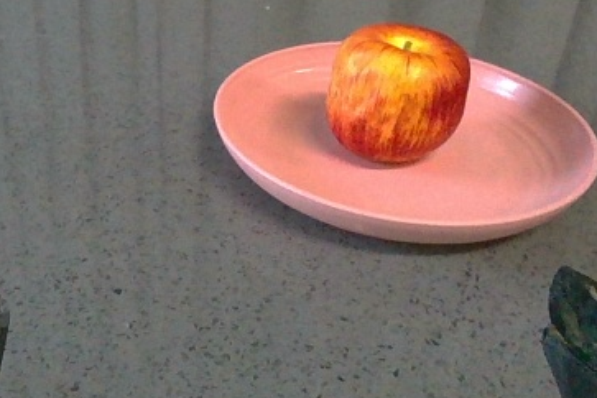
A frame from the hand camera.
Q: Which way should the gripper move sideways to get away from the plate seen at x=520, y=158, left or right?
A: left
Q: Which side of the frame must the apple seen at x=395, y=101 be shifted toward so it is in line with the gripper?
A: left
